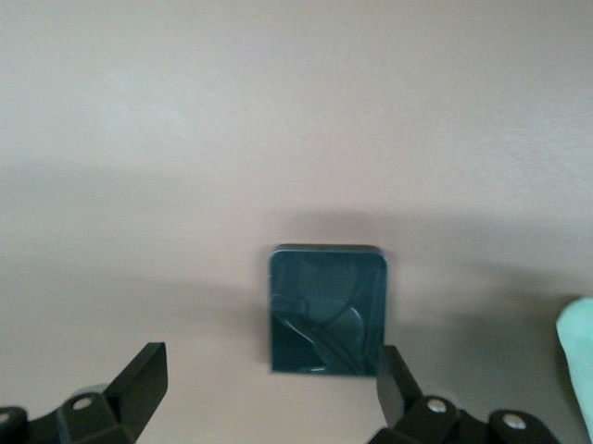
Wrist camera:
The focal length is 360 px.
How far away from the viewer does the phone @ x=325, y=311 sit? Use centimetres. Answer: 22.4 centimetres
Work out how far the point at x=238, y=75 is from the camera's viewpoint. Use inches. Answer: 8.5 inches
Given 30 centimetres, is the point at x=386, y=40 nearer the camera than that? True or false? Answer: true
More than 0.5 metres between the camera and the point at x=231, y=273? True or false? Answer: false
